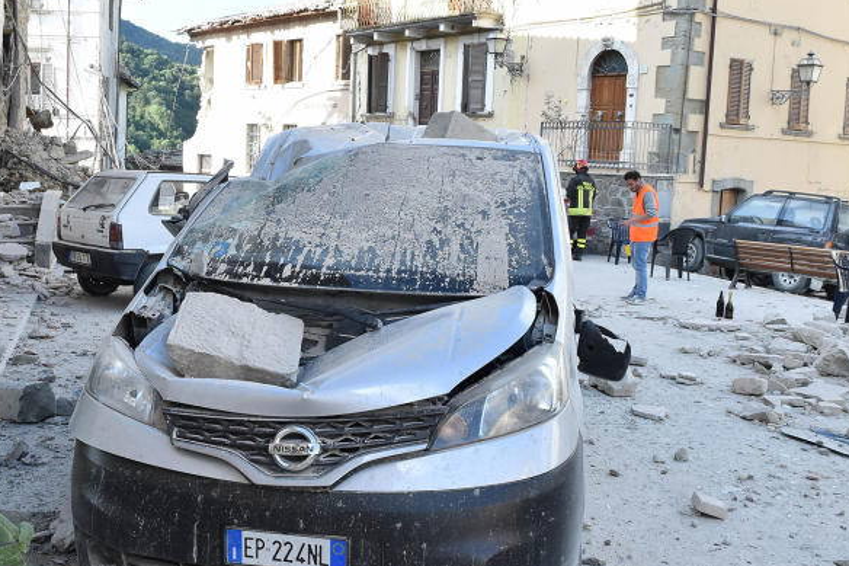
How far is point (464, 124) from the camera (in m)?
5.035
